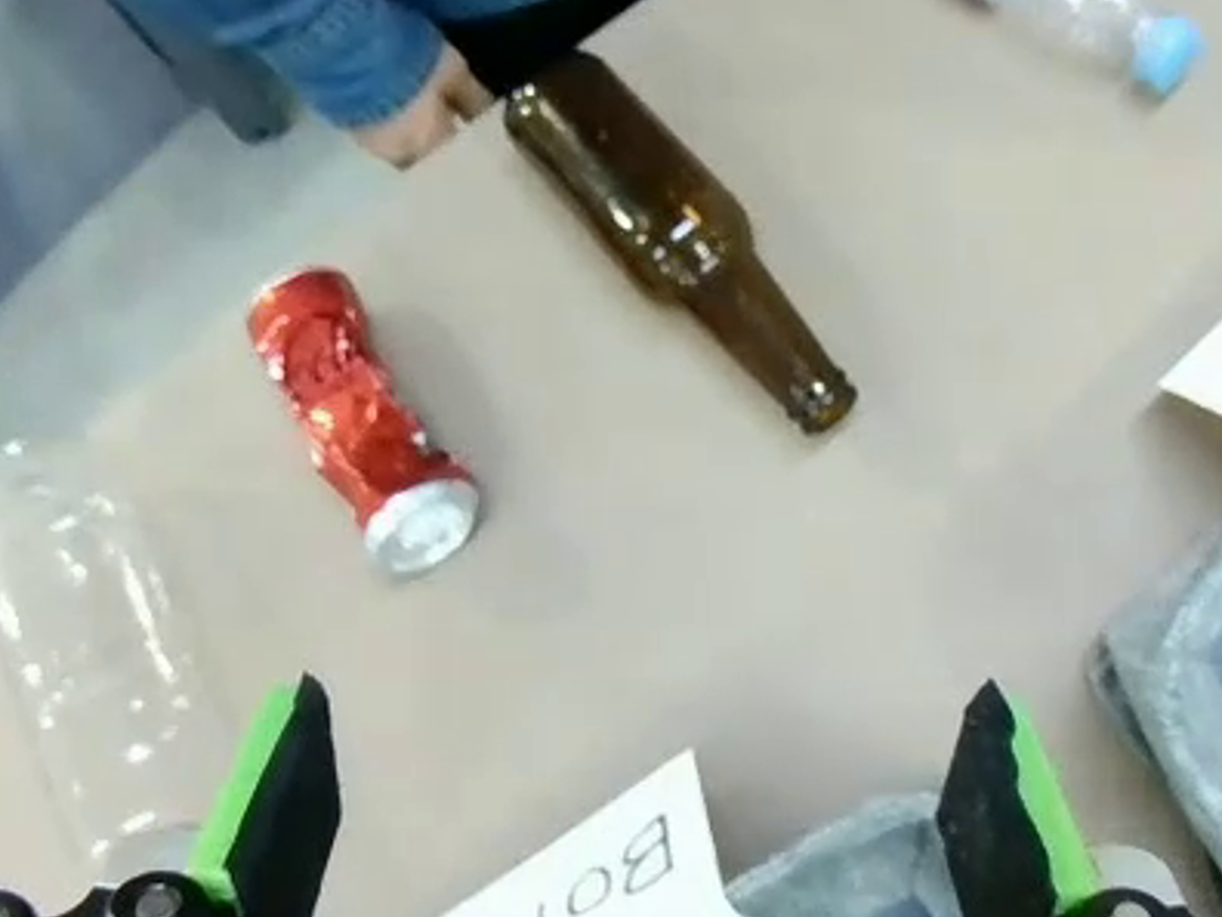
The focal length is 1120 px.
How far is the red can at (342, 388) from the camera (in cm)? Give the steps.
Real size ~ 13.9 cm
Edge pixels: (275, 281), (448, 558)
Size in pixels = sqrt((448 - 275)**2 + (558 - 281)**2) = 327 px
Depth = focal length * real size / size in pixels = 1120 * 13.9 / 327 = 47.6 cm
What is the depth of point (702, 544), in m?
0.43
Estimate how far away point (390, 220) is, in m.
0.52
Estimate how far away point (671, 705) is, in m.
0.42
